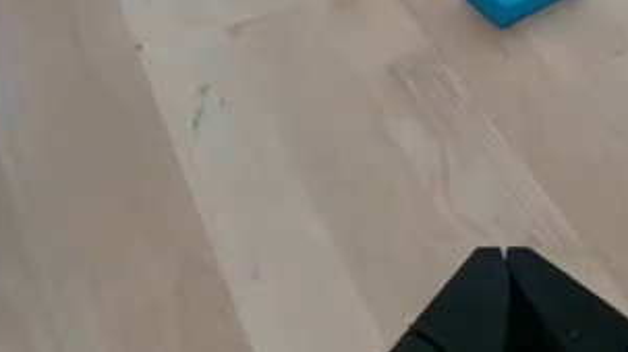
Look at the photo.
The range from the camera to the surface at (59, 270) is 301 mm.
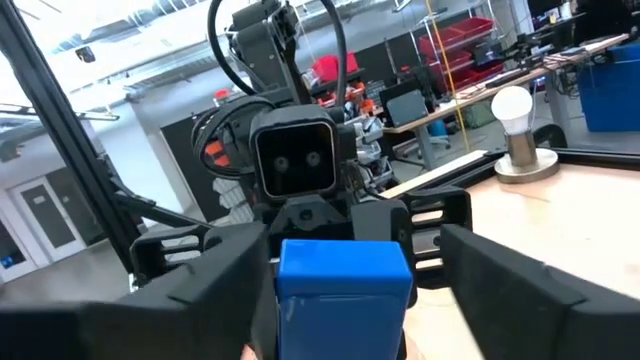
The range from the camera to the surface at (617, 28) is 3706 mm.
